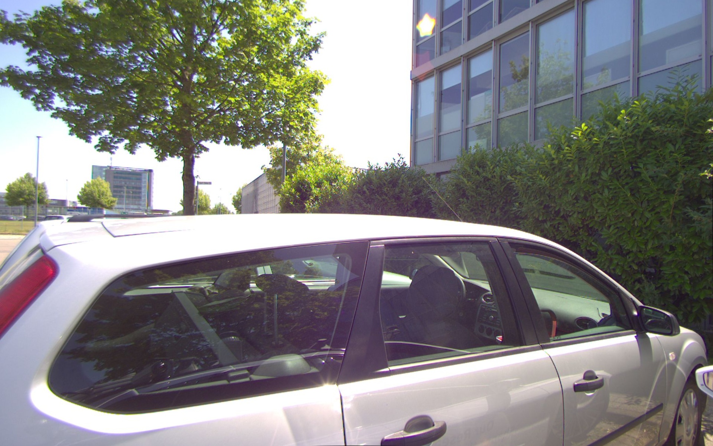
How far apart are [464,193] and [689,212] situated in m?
4.21

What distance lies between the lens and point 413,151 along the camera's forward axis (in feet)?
46.0

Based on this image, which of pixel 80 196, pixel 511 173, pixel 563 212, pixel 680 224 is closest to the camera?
pixel 680 224

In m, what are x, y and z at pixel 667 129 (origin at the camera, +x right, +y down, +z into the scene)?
(3.60, -1.08, 4.27)

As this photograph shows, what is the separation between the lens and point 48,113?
8.53 metres

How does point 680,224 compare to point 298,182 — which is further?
point 298,182

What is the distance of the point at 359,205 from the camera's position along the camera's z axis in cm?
940

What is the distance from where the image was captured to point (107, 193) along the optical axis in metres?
74.6

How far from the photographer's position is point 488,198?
702cm

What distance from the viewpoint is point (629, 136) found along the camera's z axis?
461 centimetres

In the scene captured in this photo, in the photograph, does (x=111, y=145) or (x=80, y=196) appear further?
(x=80, y=196)

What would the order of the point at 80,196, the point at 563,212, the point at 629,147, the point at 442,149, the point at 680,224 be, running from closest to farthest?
the point at 680,224, the point at 629,147, the point at 563,212, the point at 442,149, the point at 80,196

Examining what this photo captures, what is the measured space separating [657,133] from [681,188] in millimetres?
674

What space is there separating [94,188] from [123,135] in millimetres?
78043

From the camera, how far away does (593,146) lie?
15.9ft

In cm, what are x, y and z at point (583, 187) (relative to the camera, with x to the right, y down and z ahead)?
(303, -50, 494)

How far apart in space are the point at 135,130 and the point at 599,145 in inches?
413

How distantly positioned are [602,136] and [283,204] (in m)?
10.4

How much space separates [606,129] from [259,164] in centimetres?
1724

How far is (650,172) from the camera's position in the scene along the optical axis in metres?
4.16

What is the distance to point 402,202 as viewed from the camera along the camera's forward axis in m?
8.82

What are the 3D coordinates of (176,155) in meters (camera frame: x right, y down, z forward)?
(-4.66, -1.72, 9.30)
